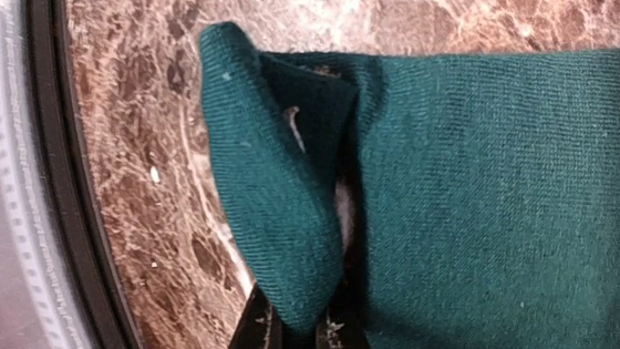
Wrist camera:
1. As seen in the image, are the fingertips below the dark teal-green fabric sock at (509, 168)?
yes
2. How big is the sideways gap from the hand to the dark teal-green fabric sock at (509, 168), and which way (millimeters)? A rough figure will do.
34 millimetres right
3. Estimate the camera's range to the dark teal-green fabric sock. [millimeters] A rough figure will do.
56 millimetres
